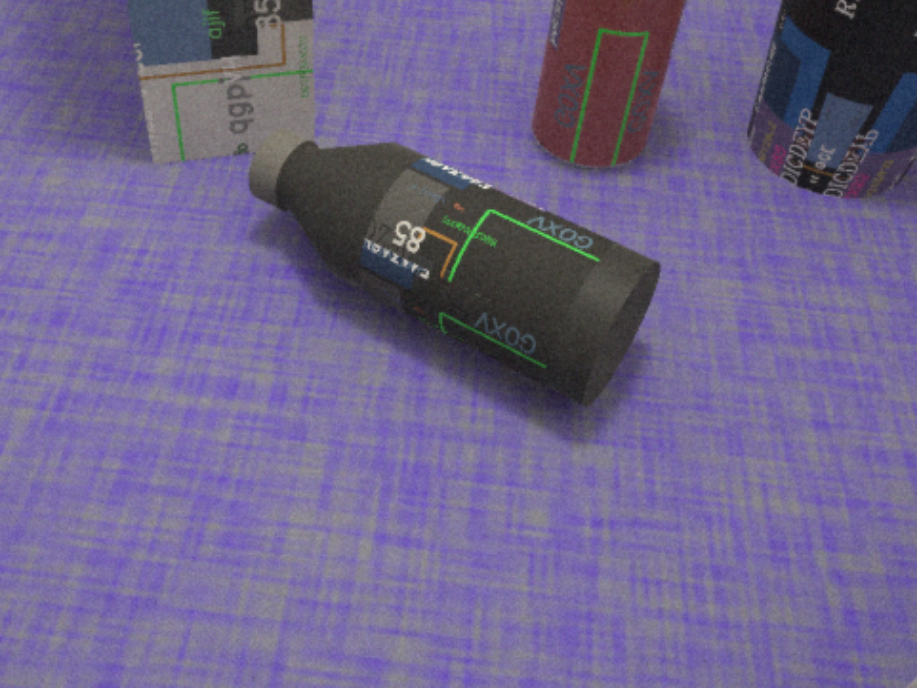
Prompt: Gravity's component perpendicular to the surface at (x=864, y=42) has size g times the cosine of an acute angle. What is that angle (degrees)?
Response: around 86 deg

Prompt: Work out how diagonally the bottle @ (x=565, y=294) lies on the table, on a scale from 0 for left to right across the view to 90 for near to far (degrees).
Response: around 32 deg

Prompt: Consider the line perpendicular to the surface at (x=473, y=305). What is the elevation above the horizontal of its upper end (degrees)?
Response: around 18 deg

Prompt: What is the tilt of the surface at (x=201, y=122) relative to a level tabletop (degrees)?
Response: around 90 deg

